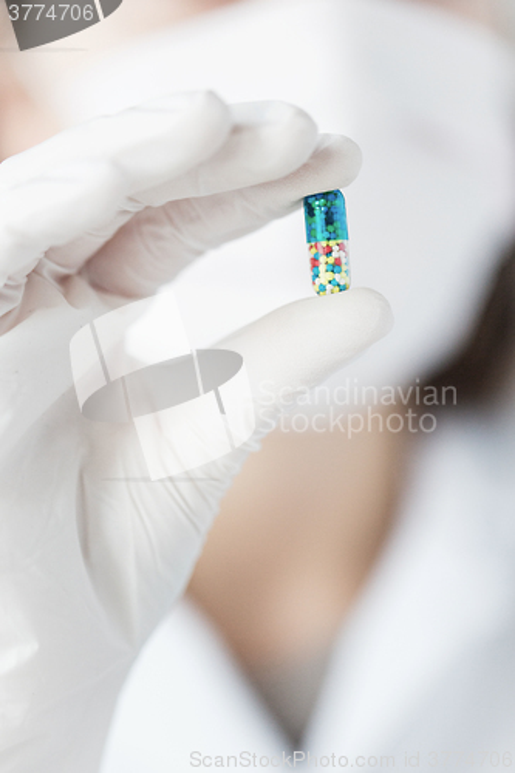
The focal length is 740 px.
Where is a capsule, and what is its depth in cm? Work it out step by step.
Pixel: (328, 241)
Endpoints: (324, 194), (331, 292)
Size in the image = √((331 - 324)² + (292 - 194)²) = 98 px
True size ≈ 2.0 cm
Depth = focal length · true size / size in the image = 740 · 2.0 / 98 = 15.1 cm
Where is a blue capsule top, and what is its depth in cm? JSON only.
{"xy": [325, 217], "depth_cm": 14.7}
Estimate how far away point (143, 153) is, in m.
0.124
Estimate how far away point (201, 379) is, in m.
0.170
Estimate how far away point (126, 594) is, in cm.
17.2
